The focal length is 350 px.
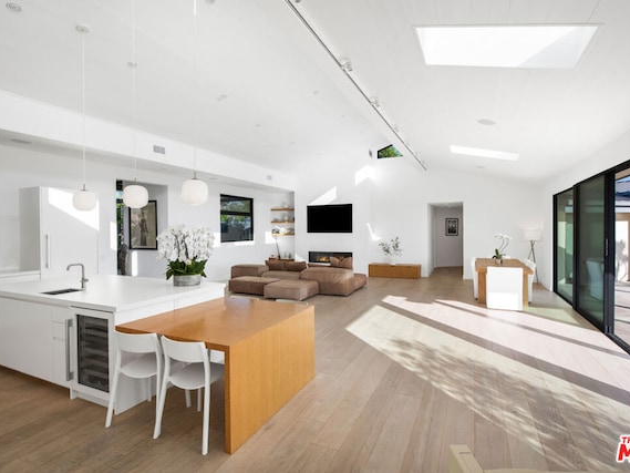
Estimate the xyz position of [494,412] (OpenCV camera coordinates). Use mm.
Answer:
(1327, 1301, 2584)

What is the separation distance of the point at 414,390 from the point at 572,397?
1.23 m

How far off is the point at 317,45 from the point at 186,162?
14.8ft

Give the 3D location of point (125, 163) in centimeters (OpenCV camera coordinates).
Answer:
(-353, -136, 652)

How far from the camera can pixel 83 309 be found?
2.70 metres

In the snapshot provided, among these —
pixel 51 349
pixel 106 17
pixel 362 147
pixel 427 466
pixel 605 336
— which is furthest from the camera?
pixel 362 147

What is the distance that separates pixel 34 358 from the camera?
3.02 metres

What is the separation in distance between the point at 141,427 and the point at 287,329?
1.20 metres

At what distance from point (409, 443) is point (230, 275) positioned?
24.8 ft

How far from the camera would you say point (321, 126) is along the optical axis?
8225mm

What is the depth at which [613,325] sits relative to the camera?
178 inches

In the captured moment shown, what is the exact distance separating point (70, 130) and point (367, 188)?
7.72m

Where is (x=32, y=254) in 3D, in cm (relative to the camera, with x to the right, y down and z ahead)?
(-413, 26, 512)

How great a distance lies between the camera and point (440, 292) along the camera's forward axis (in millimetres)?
7538

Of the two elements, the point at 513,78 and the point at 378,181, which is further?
the point at 378,181

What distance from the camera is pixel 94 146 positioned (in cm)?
531

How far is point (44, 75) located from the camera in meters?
4.20

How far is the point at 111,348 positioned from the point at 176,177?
20.6ft

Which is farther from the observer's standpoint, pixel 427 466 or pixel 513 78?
pixel 513 78

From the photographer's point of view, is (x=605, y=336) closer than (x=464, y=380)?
No

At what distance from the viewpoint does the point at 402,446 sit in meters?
2.20

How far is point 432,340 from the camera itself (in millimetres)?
4291

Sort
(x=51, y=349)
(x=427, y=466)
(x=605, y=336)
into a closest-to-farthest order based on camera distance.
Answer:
(x=427, y=466), (x=51, y=349), (x=605, y=336)
